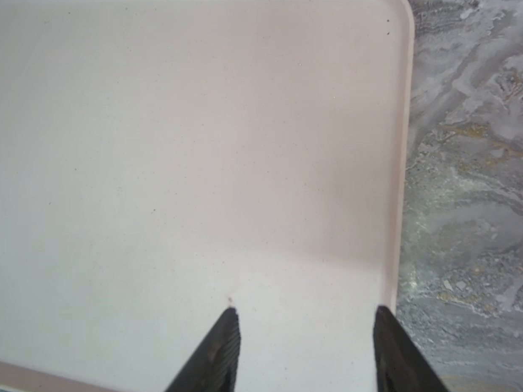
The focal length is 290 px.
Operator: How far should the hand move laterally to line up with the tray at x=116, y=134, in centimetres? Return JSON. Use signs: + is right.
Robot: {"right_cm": -13.2}
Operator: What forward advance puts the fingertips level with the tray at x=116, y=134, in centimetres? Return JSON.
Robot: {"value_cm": 12.9}
